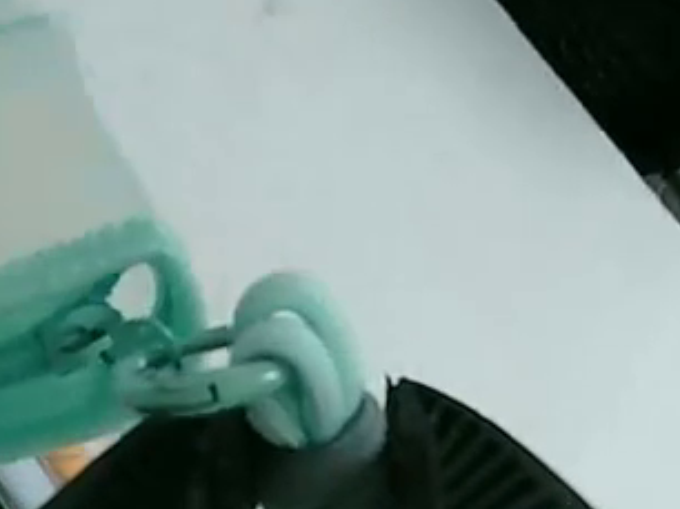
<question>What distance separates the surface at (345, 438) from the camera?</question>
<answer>12.8 cm</answer>
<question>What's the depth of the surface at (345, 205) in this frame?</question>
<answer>41.5 cm</answer>
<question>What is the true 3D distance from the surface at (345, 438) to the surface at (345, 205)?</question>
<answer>29.1 cm</answer>
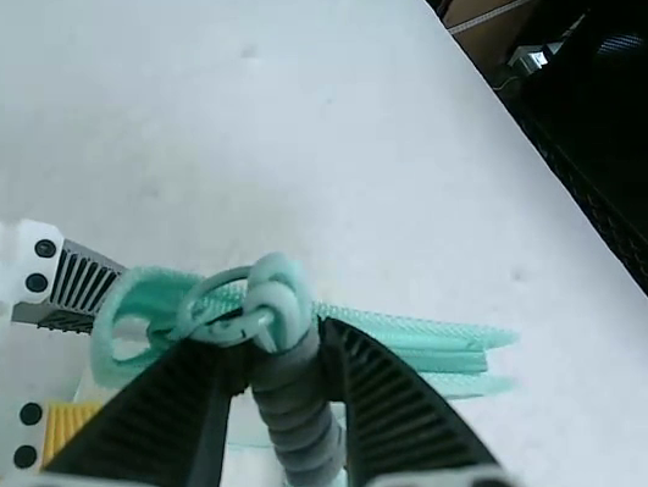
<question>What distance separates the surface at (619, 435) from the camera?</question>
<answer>41.9 cm</answer>
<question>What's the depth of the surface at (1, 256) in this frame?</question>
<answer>14.6 cm</answer>
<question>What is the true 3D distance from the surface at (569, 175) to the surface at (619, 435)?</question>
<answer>32.7 cm</answer>
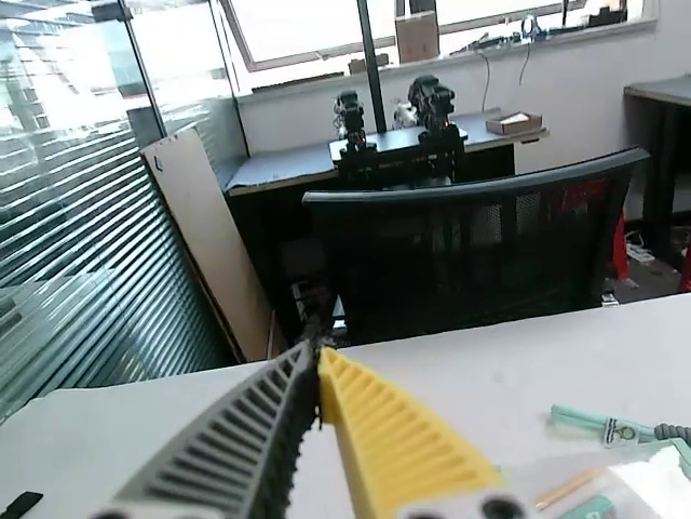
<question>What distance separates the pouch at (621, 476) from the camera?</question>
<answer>42.3 cm</answer>
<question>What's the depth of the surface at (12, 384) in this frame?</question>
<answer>70.9 cm</answer>
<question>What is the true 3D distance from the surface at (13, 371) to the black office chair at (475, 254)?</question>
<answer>71.0 cm</answer>
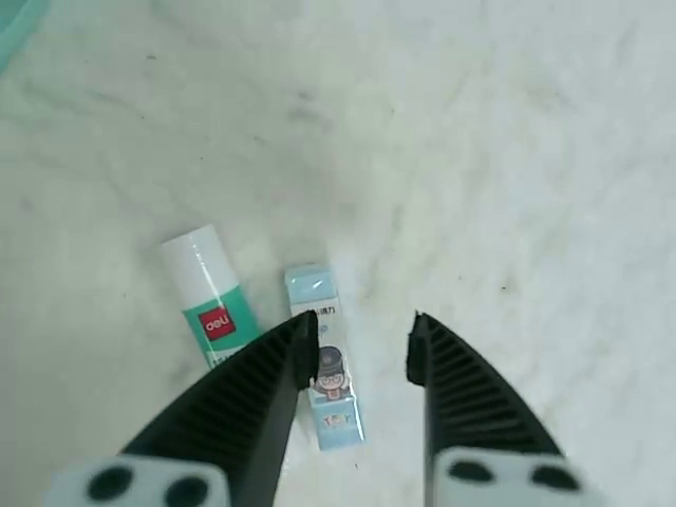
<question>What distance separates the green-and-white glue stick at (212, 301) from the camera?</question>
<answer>15.3 cm</answer>
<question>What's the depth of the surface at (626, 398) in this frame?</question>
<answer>17.9 cm</answer>
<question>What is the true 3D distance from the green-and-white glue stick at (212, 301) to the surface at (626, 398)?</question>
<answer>15.5 cm</answer>
